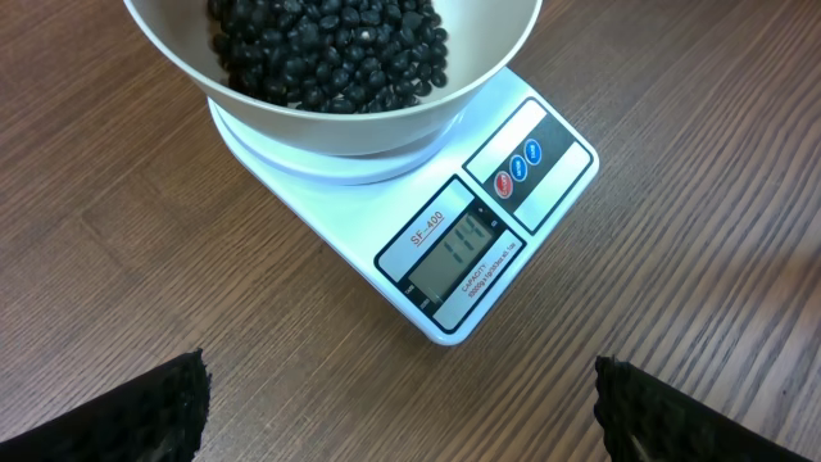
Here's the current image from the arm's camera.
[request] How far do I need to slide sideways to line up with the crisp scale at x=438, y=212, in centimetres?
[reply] right: 1.4 cm
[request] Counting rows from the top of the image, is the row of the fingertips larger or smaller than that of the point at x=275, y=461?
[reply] smaller
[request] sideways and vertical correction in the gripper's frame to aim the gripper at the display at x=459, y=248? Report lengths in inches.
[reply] right: 1.0 in, down: 1.3 in
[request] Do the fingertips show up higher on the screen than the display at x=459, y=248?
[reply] no
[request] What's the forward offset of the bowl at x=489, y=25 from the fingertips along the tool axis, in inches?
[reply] ~6.2 in
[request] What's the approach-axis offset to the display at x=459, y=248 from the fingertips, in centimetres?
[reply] ~12.5 cm
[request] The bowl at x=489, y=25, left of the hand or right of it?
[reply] right
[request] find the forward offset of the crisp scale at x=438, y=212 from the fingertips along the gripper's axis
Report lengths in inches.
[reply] ~5.3 in
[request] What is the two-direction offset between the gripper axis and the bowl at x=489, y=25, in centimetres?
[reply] right: 3.9 cm, up: 7.4 cm
